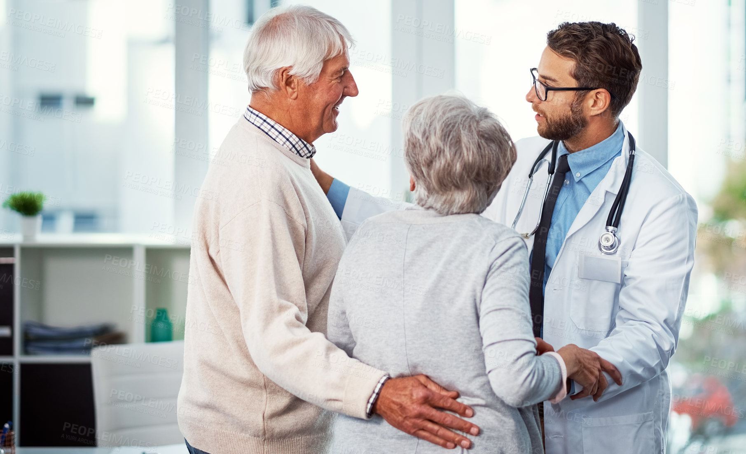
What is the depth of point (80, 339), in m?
4.67
